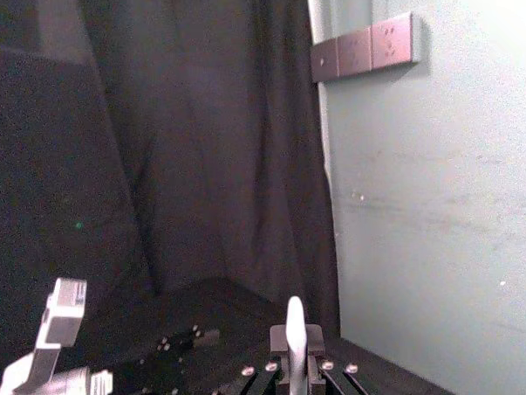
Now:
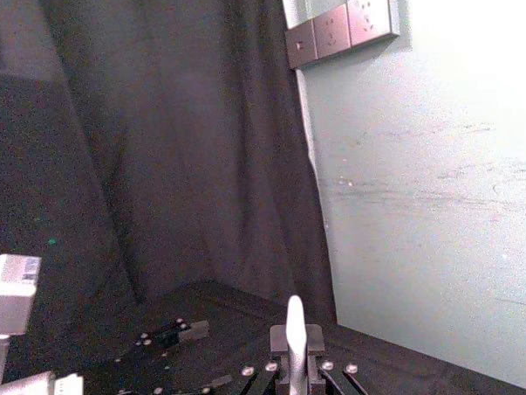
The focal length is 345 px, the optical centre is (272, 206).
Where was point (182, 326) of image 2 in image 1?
[197, 334]
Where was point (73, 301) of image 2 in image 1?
[99, 291]
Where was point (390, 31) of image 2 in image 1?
[410, 58]
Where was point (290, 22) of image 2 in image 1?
[315, 37]
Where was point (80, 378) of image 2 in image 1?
[111, 375]
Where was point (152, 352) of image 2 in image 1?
[170, 357]
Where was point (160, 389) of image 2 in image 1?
[177, 390]
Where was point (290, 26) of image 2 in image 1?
[315, 42]
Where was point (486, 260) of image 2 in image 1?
[485, 285]
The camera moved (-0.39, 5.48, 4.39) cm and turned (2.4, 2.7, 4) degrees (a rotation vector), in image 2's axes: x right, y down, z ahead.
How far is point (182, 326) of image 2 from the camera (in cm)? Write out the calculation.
Match in image 1: (197, 334)
Lens distortion: small
Without the rotation = (197, 334) rotated by (-2.4, -2.7, -4) degrees = (188, 358)
Parallax in y = 358 - 326 = 32 px
Pixels from centre = 358 - 206 = 152 px
Depth = (focal length * move down - pixels from centre * move ahead) / parallax = (345 * 5.48 - 152 * 4.39) / 32 = (1890.6 - 667.28) / 32 = 1223.32 / 32 = 38.2 cm
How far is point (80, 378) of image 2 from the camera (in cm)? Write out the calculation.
Match in image 1: (111, 375)
Lens distortion: small
Without the rotation = (111, 375) rotated by (-2.4, -2.7, -4) degrees = (100, 410)
Parallax in y = 410 - 378 = 32 px
Pixels from centre = 410 - 206 = 204 px
Depth = (focal length * move down - pixels from centre * move ahead) / parallax = (345 * 5.48 - 204 * 4.39) / 32 = (1890.6 - 895.56) / 32 = 995.04 / 32 = 31.1 cm
